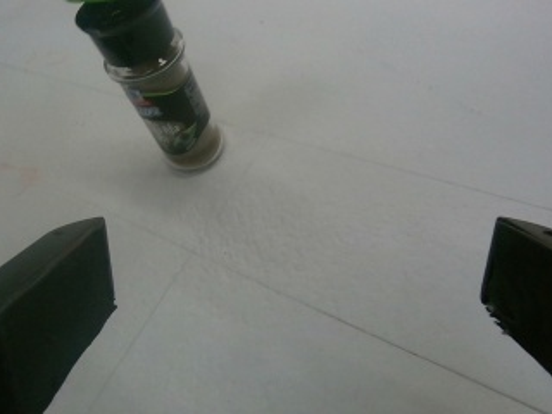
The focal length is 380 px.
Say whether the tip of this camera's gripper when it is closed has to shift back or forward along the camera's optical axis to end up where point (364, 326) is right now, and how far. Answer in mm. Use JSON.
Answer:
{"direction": "forward", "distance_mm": 61}

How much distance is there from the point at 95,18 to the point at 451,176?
0.629 feet

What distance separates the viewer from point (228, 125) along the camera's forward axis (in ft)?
0.862

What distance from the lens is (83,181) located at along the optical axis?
25.6cm

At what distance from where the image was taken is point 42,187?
0.260 meters

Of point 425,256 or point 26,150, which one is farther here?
point 26,150

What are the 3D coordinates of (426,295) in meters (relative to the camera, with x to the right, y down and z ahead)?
(0.070, 0.041, 0.177)

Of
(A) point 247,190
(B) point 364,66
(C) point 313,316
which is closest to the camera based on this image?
(C) point 313,316

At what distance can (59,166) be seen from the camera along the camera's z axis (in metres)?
0.269

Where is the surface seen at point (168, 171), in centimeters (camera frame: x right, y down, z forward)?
(-7.2, -2.4, 24.8)

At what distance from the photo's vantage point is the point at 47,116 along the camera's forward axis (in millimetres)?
307

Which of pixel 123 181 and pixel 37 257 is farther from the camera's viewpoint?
pixel 123 181

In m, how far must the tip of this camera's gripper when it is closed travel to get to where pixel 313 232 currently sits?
0.094

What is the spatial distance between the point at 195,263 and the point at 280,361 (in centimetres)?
7.0

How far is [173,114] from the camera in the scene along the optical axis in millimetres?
197

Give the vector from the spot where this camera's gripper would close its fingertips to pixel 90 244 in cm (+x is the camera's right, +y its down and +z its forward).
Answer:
(-4.4, 0.2, -3.4)

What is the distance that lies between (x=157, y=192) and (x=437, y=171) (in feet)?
0.553

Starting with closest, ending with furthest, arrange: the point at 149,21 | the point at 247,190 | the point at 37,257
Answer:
the point at 37,257, the point at 149,21, the point at 247,190

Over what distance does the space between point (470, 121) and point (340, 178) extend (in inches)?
3.39

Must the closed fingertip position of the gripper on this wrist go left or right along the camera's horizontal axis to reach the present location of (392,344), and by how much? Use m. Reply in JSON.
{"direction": "right", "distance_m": 0.047}

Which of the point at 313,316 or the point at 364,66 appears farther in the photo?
the point at 364,66

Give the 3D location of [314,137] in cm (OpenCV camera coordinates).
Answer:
(2.5, -4.5, 24.2)

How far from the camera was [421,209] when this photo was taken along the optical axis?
0.202m

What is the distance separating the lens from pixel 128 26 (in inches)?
6.12

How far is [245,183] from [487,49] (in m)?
0.190

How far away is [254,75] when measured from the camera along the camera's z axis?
0.288m

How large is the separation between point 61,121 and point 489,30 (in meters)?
0.333
